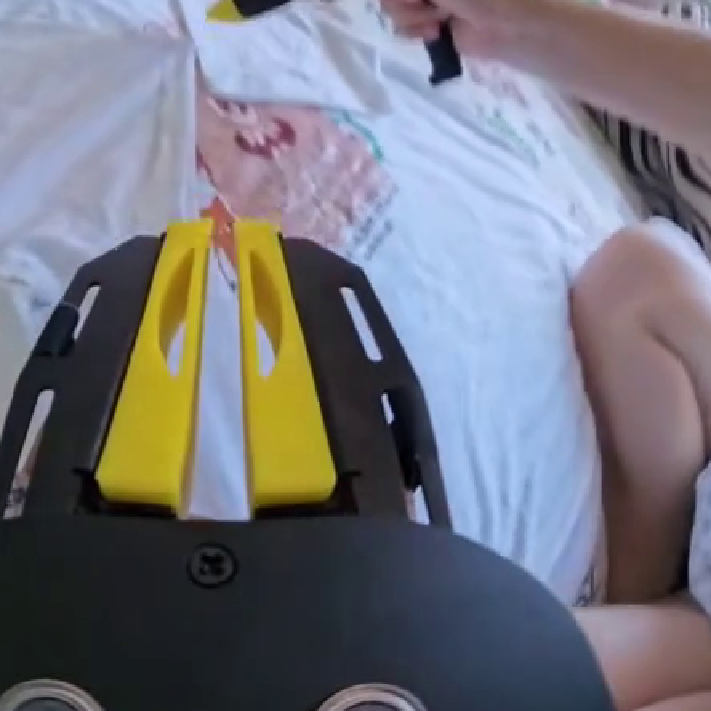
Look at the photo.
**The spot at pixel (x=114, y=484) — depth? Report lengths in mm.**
around 62mm

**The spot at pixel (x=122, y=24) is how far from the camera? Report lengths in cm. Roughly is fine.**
around 23cm

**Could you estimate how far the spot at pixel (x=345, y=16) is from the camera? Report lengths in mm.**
around 443mm

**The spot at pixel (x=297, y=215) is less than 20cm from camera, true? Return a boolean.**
false

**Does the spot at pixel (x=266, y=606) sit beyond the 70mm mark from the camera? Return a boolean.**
false

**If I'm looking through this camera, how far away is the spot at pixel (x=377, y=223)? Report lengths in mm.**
around 323mm

